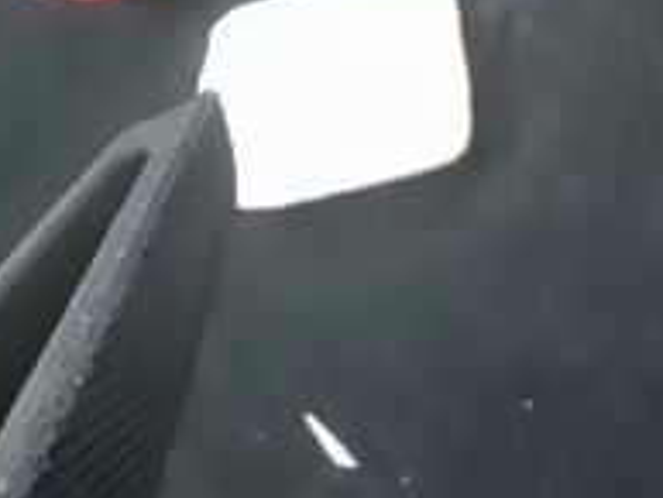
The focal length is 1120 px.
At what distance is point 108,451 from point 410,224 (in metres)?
0.242

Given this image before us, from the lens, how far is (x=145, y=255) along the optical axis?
106 millimetres

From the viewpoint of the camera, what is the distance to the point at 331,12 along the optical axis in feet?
1.101

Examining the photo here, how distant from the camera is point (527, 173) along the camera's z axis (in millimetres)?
314

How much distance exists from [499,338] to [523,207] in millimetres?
37

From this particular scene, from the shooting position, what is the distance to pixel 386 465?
1.080 ft

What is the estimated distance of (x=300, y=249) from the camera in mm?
355

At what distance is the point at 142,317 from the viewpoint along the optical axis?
0.104 metres

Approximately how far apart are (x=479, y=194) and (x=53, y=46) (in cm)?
18.4

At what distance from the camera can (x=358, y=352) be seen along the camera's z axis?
33.9 cm

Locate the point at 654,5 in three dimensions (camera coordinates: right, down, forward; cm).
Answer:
(8.9, -6.8, 29.8)

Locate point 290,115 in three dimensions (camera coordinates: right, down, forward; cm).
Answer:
(-1.1, -4.0, 34.0)

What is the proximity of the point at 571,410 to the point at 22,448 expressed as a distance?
23.0 cm

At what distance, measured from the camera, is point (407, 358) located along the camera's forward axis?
330mm

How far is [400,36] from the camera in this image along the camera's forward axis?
0.324m

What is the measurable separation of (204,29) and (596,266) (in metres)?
0.164

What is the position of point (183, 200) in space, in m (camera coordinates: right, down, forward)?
(-0.014, -0.005, 0.115)
